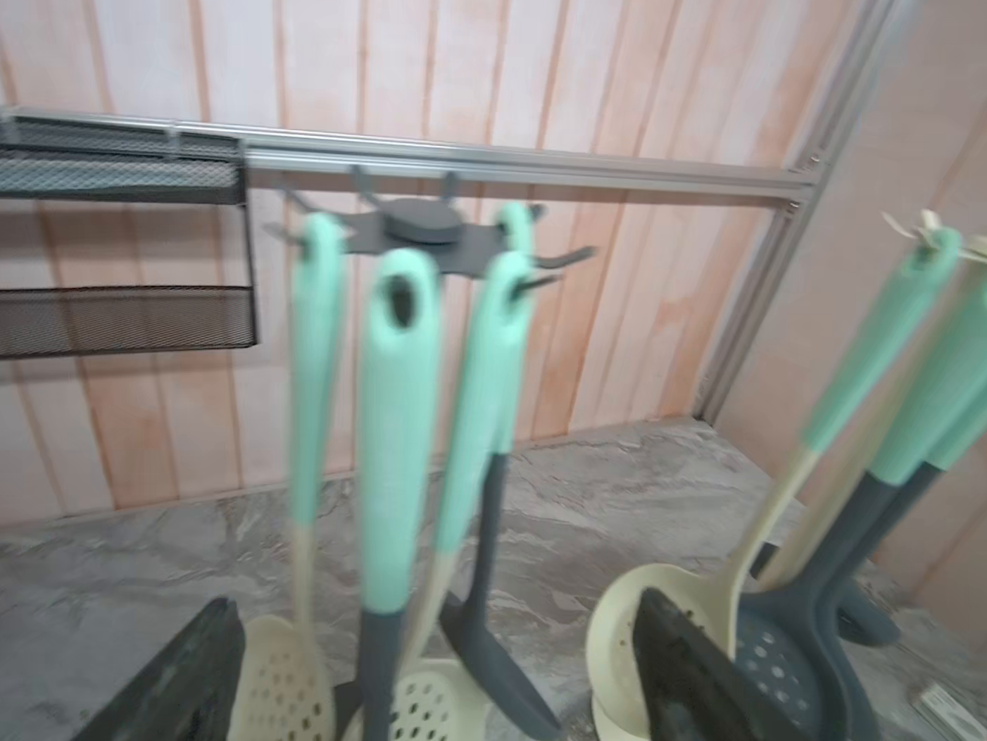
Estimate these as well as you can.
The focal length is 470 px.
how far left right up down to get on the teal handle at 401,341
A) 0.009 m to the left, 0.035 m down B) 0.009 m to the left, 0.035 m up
B)
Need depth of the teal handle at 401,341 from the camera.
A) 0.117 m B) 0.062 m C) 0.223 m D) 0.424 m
A)
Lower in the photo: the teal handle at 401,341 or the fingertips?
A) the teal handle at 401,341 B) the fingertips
B)
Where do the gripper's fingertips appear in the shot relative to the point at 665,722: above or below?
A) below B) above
B)
